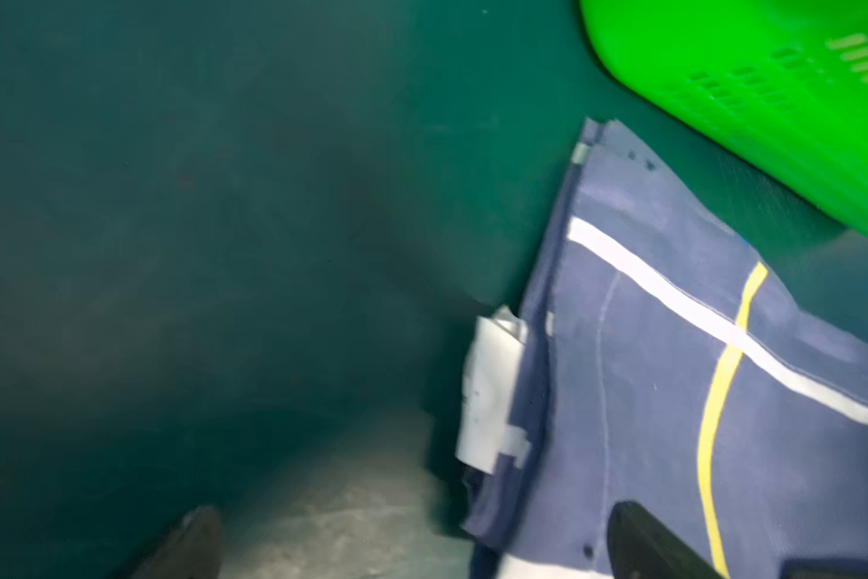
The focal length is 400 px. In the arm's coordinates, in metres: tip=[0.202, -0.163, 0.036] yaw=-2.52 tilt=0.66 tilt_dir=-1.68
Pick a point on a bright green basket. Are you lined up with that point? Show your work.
Bright green basket: pixel (799, 20)
Where the gripper would land if lowered straight down: (377, 443)
Offset right in the image ≈ 0.094 m
Offset up in the image ≈ 0.109 m
Image right, in the arm's axes = (cos(yaw), sin(yaw)) = (cos(-2.52), sin(-2.52)) = (-0.813, -0.582)
Image up, in the arm's axes = (-sin(yaw), cos(yaw)) = (0.582, -0.813)
Move = offset right · image right + offset up · image up = 0.094 · (-0.813, -0.582) + 0.109 · (0.582, -0.813) = (-0.013, -0.143) m
Target = tip + move = (0.202, -0.163) + (-0.013, -0.143) = (0.189, -0.306) m
Length of the move = √((-0.013)² + (-0.143)²) = 0.144 m
Lined up (within 0.02 m)? 0.144 ≥ 0.02, so no
